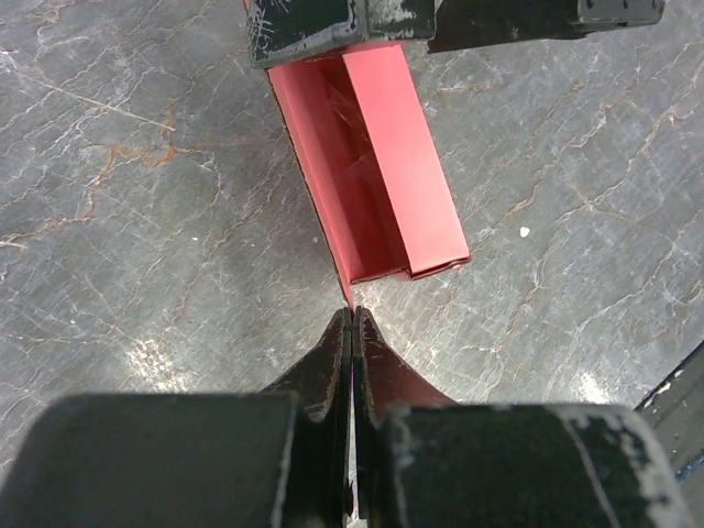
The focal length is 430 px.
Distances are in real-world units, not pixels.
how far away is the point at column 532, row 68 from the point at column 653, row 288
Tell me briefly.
About 7.0in, straight-line.
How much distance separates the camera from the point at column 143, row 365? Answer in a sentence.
The point at column 143, row 365 sits about 8.4in away.
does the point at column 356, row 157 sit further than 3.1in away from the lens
Yes
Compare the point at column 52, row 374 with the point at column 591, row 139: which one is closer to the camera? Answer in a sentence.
The point at column 52, row 374 is nearer.
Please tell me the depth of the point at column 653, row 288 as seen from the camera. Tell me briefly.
Roughly 12.1in.
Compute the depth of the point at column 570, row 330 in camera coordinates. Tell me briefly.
Around 11.2in.
